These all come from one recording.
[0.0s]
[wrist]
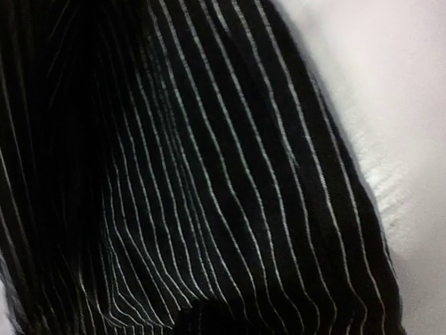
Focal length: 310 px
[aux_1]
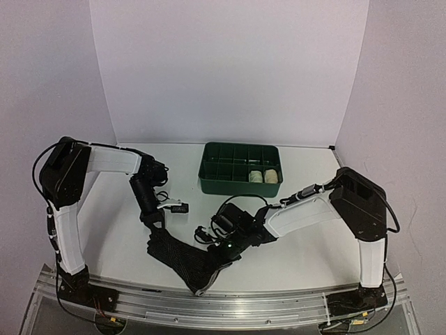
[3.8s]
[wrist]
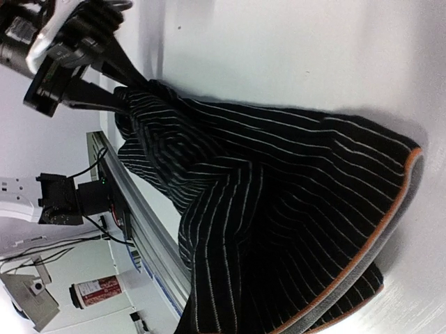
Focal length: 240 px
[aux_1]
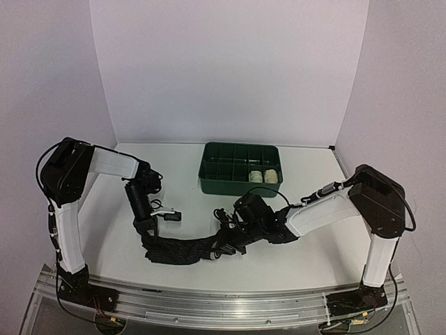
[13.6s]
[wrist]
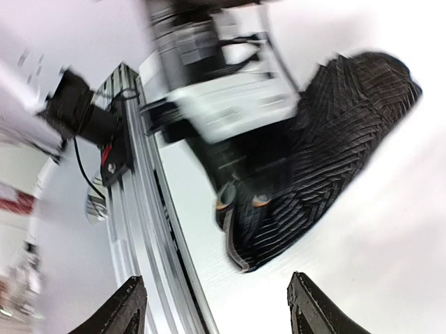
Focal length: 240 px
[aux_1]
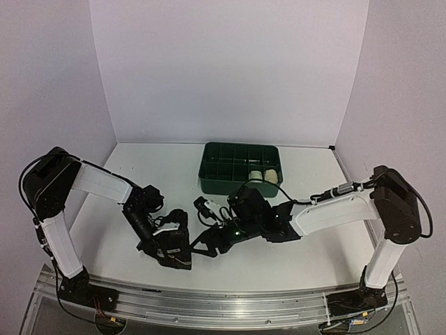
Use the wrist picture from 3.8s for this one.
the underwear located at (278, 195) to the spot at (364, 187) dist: 4.4 centimetres
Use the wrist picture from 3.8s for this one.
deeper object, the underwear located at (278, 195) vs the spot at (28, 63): the spot at (28, 63)
